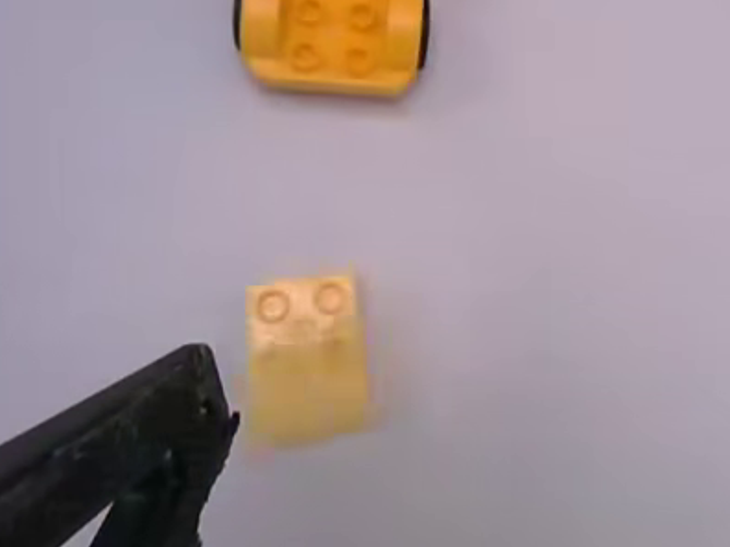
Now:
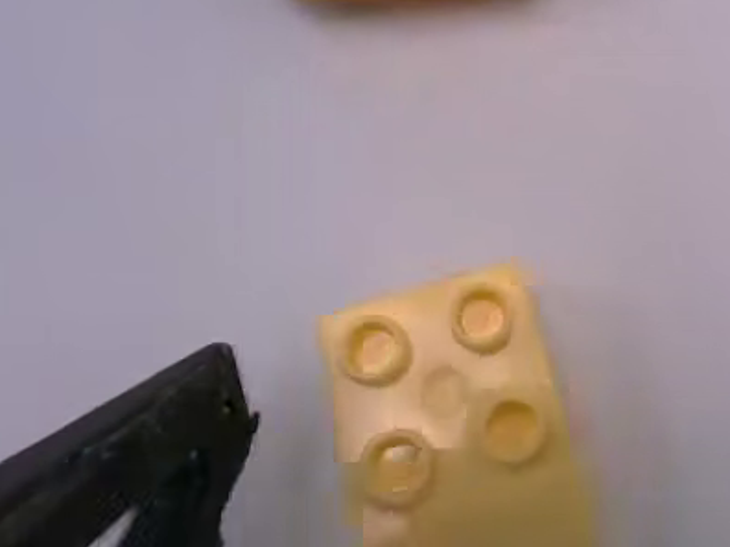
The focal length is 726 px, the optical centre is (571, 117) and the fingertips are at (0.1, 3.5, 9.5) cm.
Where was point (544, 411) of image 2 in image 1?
[353, 347]
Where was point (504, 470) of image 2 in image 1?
[327, 371]
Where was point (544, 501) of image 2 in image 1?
[345, 389]
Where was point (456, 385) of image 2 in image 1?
[310, 327]
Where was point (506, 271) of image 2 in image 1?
[348, 277]
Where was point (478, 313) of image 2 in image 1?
[328, 294]
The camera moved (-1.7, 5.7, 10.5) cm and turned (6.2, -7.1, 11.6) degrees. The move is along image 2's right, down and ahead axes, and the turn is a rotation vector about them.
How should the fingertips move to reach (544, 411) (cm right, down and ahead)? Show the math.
Same point in image 1: (353, 347)
Lens distortion: small
Corrected for the turn = (353, 347) rotated by (-6.2, 7.1, -11.6) degrees = (499, 461)
Parallax in y = 461 − 411 = 50 px
Pixels from centre = 461 − 117 = 344 px
Depth = (focal length × move down − pixels from centre × move ahead) ÷ parallax = (726 × 5.7 − 344 × 10.5) ÷ 50 = (4138.2 − 3612) ÷ 50 = 526.2 ÷ 50 = 10.5 cm
Right of the camera = (x − centre x) × depth ÷ focal length = (544 − 571) × 10.5 ÷ 726 = -0.4 cm
Down from the camera = (y − centre y) × depth ÷ focal length = (411 − 117) × 10.5 ÷ 726 = 4.3 cm
Offset = (right, down, depth) − fingertips = (-0.4, 4.3, 10.5) − (0.1, 3.5, 9.5) = (-0.5, 0.8, 1.0) cm
Is that point where the fingertips would close? maybe
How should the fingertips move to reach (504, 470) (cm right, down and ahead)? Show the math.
Same point in image 1: (327, 371)
Lens distortion: small
Corrected for the turn = (327, 371) rotated by (-6.2, 7.1, -11.6) degrees = (478, 490)
Parallax in x = 478 − 504 = -26 px
Pixels from centre = 478 − 571 = -93 px
Depth = (focal length × move right − pixels from centre × move ahead) ÷ parallax = (726 × (-1.7) − (-93) × 10.5) ÷ (-26) = (-1234.2 − (-976.5)) ÷ (-26) = -257.7 ÷ (-26) = 9.9 cm
Right of the camera = (x − centre x) × depth ÷ focal length = (504 − 571) × 9.9 ÷ 726 = -0.9 cm
Down from the camera = (y − centre y) × depth ÷ focal length = (470 − 117) × 9.9 ÷ 726 = 4.8 cm
Offset = (right, down, depth) − fingertips = (-0.9, 4.8, 9.9) − (0.1, 3.5, 9.5) = (-1.0, 1.3, 0.4) cm
Is that point where the fingertips would close? maybe
